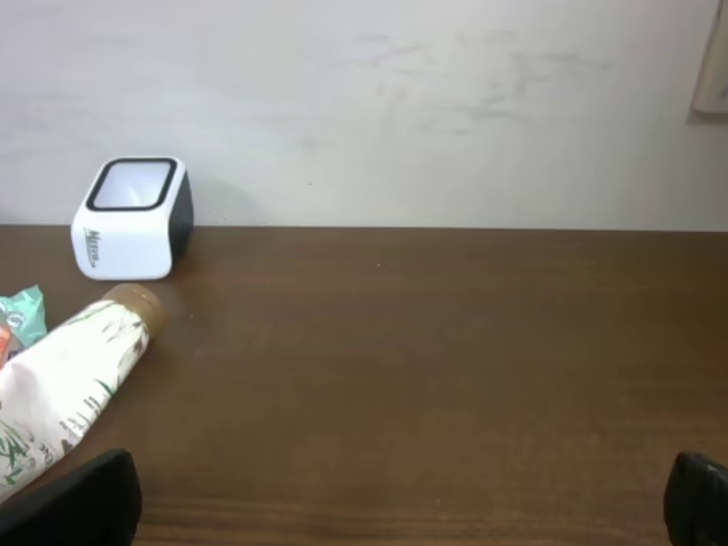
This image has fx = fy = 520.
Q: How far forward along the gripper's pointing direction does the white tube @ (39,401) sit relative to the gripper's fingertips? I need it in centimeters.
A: Approx. 16.4 centimeters.
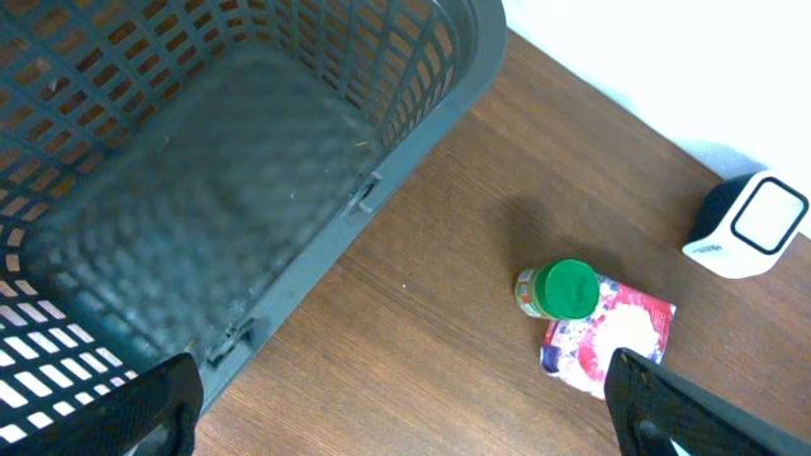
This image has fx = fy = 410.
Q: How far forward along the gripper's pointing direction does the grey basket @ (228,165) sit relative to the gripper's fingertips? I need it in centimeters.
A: Approx. 38.3 centimeters.
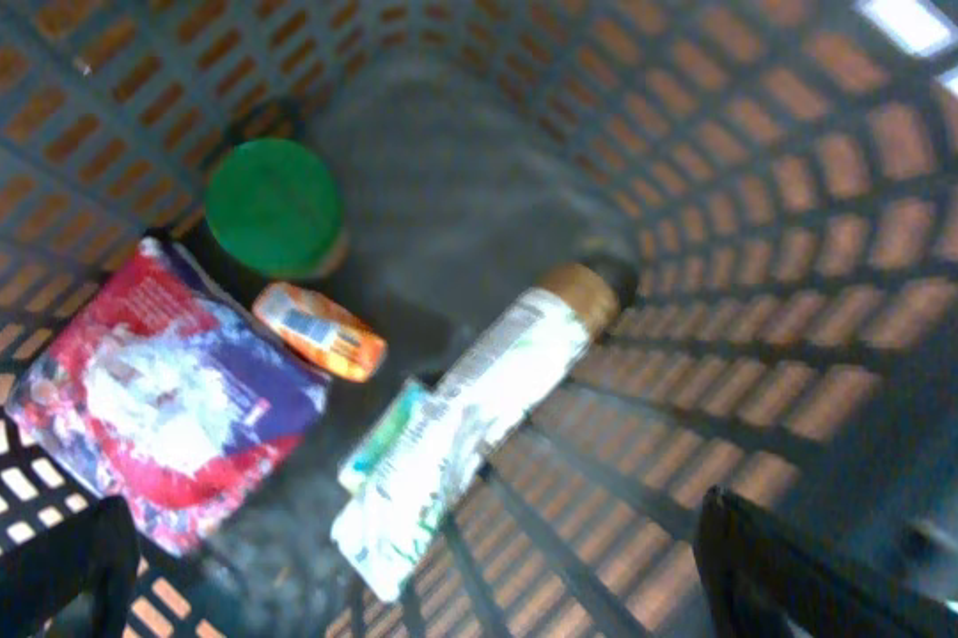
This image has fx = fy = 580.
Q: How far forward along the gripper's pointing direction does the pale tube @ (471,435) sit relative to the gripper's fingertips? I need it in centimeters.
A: Approx. 18.8 centimeters.
